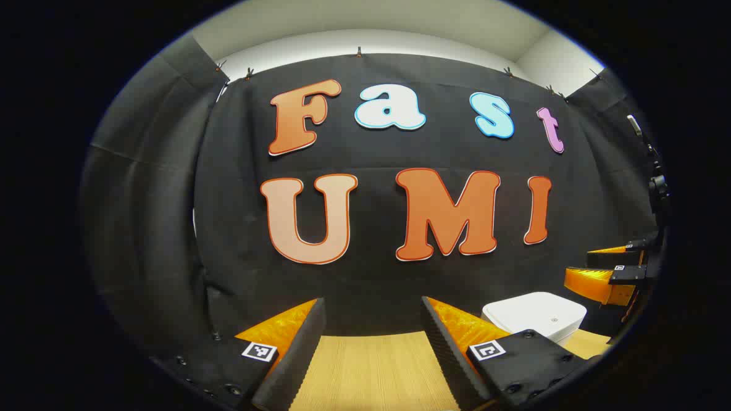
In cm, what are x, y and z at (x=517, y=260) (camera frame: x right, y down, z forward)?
(53.9, 21.2, 52.6)

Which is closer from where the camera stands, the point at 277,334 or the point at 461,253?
the point at 277,334

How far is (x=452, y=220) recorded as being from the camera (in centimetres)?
54.3

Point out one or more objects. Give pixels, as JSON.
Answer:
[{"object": "pale wooden desktop", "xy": [371, 371]}, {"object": "white garbage bin", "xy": [534, 313]}]

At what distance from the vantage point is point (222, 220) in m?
0.53

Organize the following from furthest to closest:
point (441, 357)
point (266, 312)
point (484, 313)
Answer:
point (266, 312), point (484, 313), point (441, 357)

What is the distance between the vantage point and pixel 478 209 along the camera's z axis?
0.54 m

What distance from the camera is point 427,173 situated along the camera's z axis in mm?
554

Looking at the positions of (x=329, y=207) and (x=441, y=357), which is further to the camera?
(x=329, y=207)

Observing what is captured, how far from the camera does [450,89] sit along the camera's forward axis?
23.10 inches

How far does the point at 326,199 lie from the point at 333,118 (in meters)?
0.31

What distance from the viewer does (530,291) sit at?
49.4cm

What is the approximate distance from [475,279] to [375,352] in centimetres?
42.0

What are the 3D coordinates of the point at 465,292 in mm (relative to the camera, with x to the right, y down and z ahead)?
(328, 320, 532)

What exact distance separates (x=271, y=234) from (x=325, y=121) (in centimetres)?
44.3

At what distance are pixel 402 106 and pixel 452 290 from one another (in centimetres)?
70.7

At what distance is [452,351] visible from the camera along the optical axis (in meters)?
0.06

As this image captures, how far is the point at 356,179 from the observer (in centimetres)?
55.9
